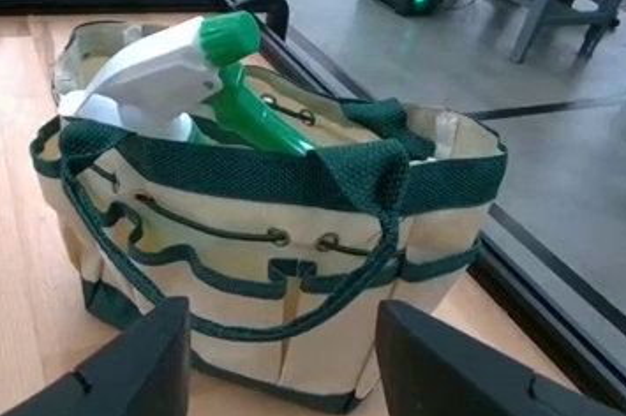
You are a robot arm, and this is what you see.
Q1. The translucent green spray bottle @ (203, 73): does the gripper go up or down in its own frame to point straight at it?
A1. Up.

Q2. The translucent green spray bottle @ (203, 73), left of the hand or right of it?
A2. Left.

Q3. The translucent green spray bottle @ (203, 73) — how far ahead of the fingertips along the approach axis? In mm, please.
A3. Roughly 118 millimeters.

